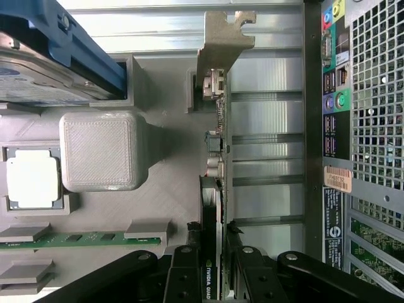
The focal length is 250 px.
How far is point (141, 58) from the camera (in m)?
0.226
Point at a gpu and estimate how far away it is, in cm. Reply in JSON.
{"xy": [213, 202], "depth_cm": 13.9}
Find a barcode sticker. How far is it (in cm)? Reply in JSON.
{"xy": [337, 180], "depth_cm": 20.0}
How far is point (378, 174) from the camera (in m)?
0.156
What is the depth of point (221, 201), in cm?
14.0
